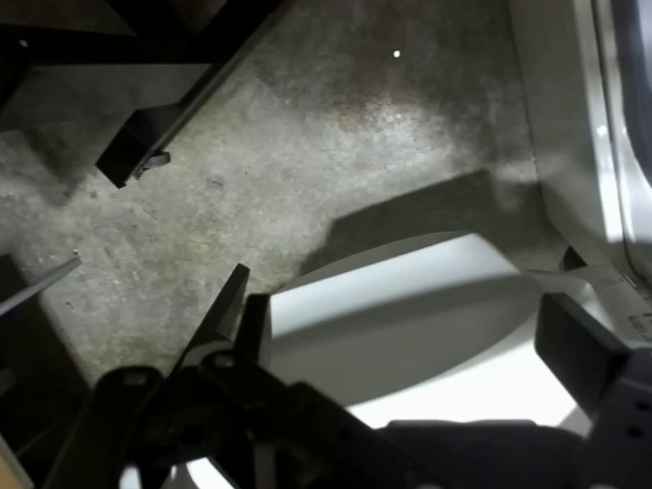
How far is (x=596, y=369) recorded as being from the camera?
13.0cm

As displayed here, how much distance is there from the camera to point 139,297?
1342 mm

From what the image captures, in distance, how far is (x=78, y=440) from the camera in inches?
3.47

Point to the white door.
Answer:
(378, 359)

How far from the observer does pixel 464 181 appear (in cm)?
110.4

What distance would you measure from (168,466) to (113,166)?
1063 mm

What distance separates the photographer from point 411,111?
1.072 m

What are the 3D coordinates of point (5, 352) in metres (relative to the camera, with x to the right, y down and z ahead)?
(-0.972, 0.327, 1.485)

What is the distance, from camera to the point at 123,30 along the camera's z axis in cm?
109.4

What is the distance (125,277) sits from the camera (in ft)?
4.355

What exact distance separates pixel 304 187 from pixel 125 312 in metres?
0.630

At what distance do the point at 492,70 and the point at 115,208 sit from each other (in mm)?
945

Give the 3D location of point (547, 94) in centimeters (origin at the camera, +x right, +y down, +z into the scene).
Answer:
(36.8, -25.0, 83.8)

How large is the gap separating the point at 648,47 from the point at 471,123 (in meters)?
0.475

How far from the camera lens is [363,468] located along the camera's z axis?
0.243 ft

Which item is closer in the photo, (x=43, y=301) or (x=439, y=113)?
(x=439, y=113)

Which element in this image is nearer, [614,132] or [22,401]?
[614,132]

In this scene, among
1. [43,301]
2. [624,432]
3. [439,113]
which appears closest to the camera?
[624,432]
